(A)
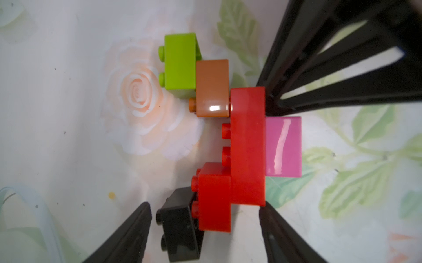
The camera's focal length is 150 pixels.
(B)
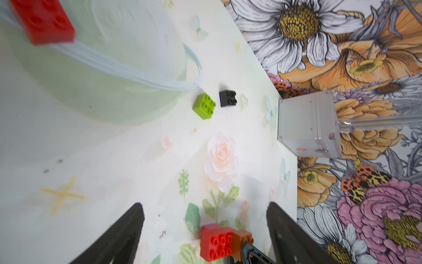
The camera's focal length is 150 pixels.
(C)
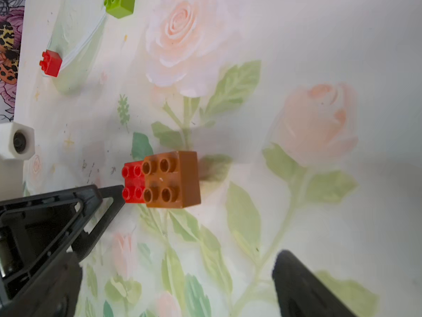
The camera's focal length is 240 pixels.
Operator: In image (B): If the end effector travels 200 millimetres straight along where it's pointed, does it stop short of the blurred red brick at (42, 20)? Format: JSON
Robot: {"answer": false}
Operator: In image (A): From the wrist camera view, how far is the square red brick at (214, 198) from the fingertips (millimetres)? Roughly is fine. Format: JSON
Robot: {"answer_mm": 11}
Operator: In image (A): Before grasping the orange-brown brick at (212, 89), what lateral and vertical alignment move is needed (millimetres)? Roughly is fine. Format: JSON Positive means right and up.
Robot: {"right_mm": 4, "up_mm": 66}
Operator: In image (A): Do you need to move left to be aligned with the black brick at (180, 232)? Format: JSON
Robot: {"answer": true}
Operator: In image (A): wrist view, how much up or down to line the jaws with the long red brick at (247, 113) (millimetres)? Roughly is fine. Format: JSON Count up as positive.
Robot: {"up_mm": 55}
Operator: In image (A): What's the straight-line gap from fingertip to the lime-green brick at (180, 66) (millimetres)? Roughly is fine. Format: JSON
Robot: {"answer_mm": 90}
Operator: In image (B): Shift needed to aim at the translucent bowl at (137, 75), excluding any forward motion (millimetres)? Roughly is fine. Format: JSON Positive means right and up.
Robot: {"right_mm": -93, "up_mm": 56}
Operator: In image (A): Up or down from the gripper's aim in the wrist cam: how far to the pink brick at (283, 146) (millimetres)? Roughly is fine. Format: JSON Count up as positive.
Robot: {"up_mm": 36}
